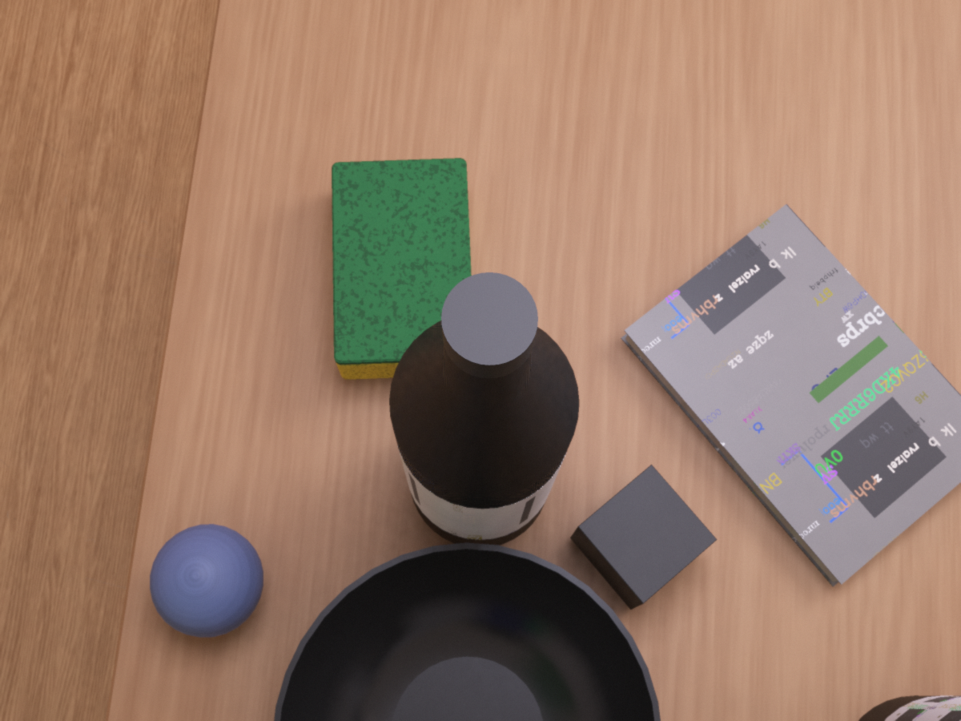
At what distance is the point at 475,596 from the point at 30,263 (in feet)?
2.875

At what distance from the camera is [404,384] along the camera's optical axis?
48.2 centimetres

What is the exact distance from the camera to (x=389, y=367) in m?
0.666

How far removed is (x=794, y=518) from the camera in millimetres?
656

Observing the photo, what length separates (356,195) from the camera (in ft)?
2.218

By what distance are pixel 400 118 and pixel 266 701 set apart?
336mm

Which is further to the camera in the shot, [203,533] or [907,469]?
[907,469]

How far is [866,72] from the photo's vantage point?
0.741m

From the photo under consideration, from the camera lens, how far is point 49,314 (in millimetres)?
1324

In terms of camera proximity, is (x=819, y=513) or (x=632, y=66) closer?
(x=819, y=513)

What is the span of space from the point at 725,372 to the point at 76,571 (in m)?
0.819

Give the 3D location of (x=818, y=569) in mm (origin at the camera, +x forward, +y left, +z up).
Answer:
(665, -181, -111)

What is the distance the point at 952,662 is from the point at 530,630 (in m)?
0.223

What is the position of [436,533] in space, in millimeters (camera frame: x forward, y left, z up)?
(666, 23, -92)

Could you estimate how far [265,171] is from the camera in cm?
72.1

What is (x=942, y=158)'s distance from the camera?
0.728 m

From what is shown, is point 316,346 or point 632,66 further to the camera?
point 632,66

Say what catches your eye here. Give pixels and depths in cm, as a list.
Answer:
- bottle (483, 412): 44.3 cm
- sponge (394, 255): 66.7 cm
